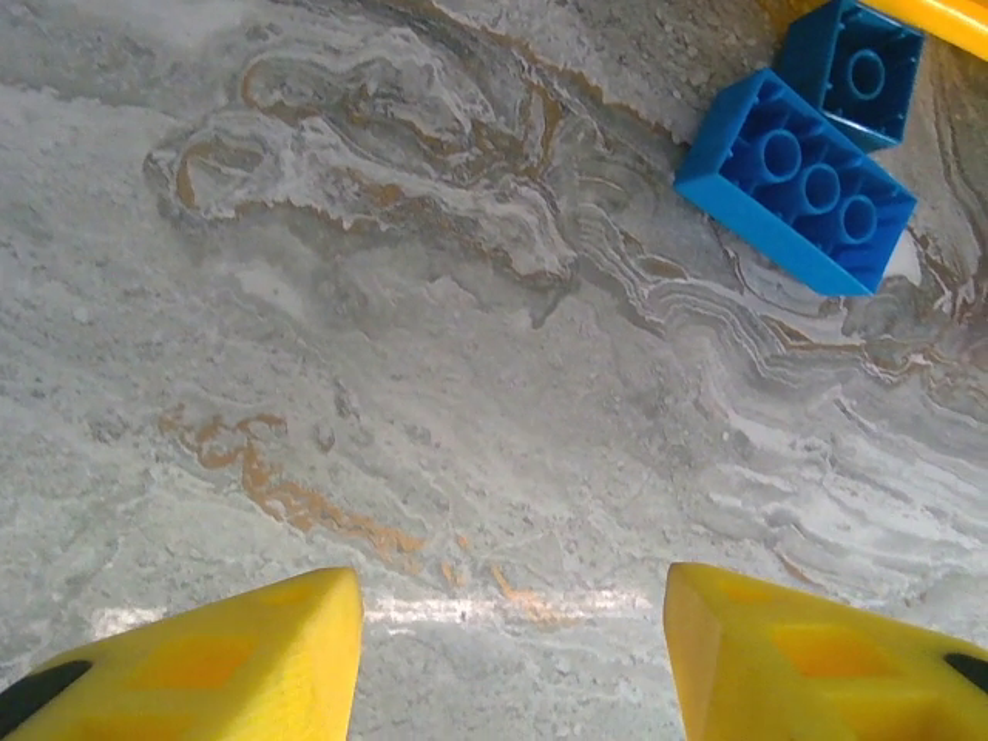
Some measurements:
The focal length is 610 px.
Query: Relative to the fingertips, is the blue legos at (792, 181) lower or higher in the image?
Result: higher
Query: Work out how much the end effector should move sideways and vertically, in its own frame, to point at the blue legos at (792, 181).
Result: 0.076 meters to the right and 0.048 meters up
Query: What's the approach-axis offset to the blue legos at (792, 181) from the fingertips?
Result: 0.102 meters
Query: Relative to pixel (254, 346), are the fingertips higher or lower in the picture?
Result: lower
